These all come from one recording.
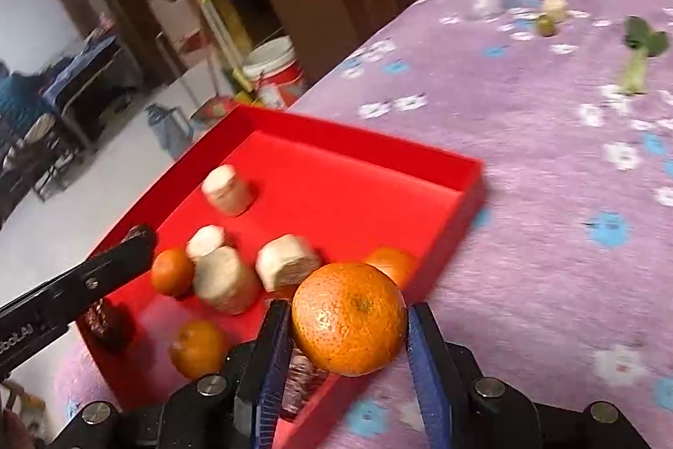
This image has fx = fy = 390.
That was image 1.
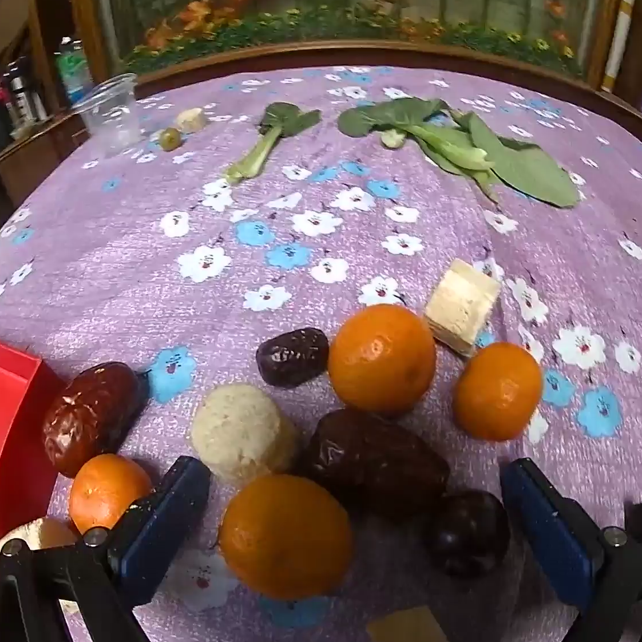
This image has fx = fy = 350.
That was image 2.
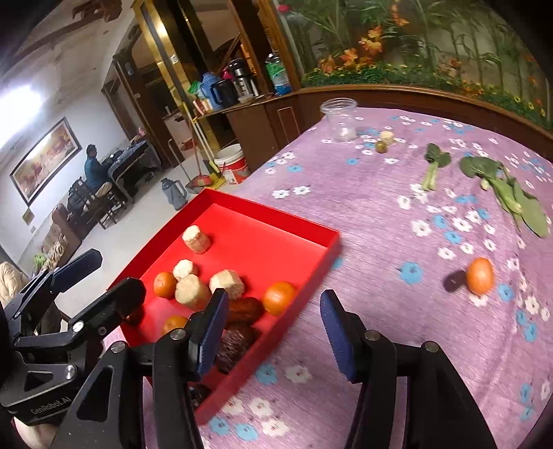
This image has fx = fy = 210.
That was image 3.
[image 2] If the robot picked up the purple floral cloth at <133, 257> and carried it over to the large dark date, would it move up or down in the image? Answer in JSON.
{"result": "down"}
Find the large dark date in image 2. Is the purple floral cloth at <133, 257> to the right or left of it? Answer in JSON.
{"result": "left"}
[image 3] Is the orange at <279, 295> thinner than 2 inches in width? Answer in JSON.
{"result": true}
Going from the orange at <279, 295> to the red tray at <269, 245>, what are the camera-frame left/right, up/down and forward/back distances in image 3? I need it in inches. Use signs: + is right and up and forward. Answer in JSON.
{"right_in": -0.4, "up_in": 1.6, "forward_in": 3.1}
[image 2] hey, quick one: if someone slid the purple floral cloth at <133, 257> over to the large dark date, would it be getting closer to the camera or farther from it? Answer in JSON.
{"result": "closer"}
